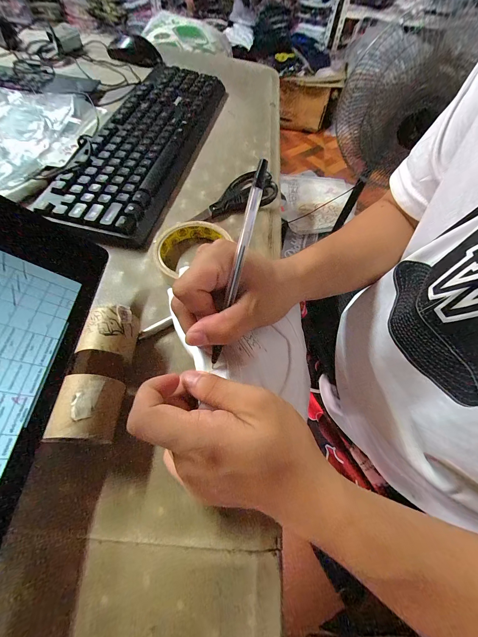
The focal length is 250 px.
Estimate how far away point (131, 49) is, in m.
0.484
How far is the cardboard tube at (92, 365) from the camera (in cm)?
20.4
